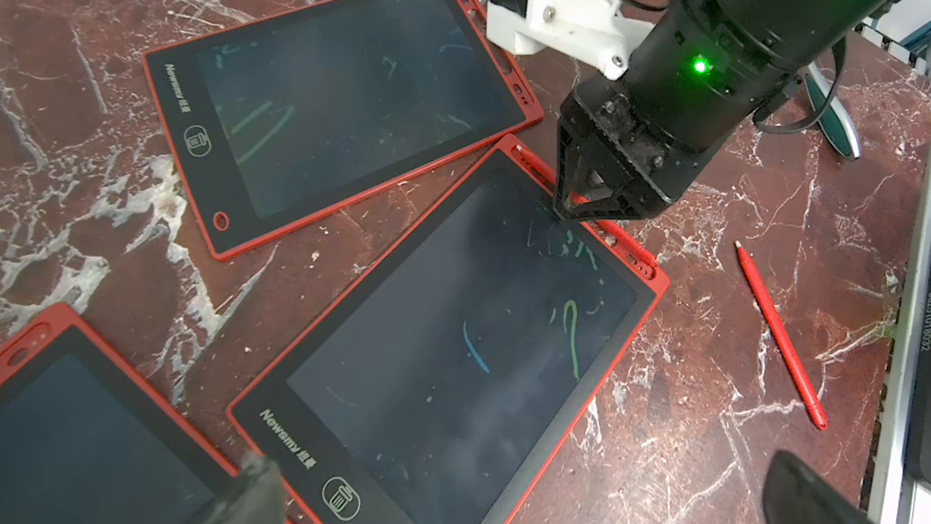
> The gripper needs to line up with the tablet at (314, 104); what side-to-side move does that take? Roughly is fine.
Left by 5 inches
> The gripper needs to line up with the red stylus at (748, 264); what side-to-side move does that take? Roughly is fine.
Right by 6 inches
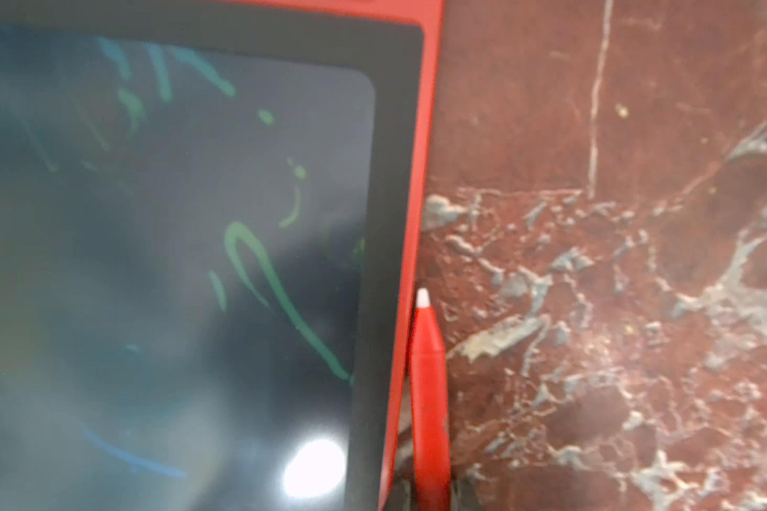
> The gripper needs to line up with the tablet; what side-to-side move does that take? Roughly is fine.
Left by 2 inches
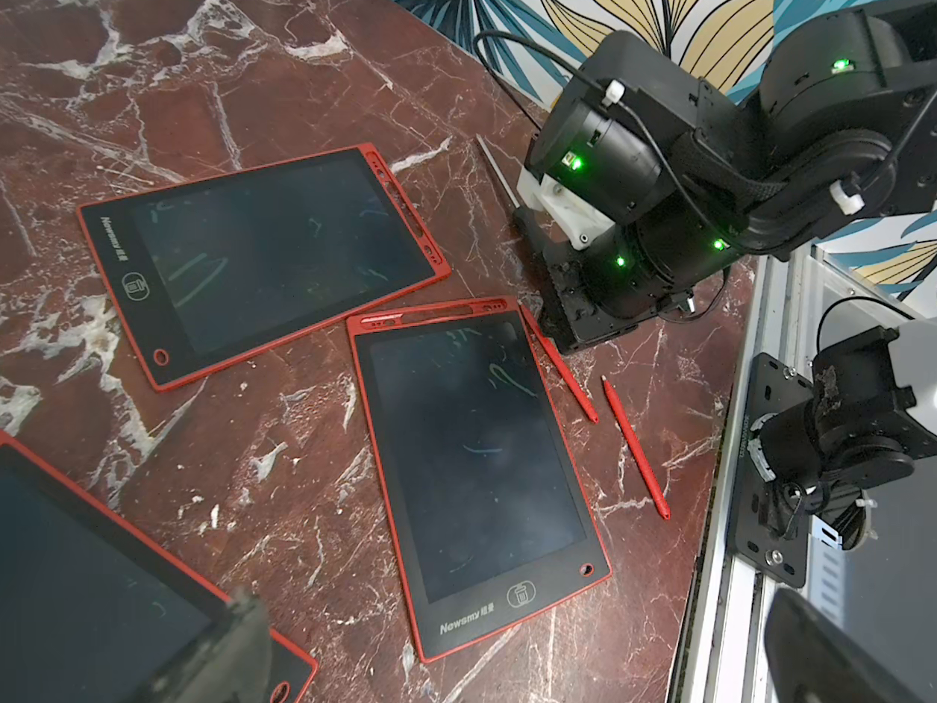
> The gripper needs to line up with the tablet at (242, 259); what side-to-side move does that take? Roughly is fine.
Left by 8 inches
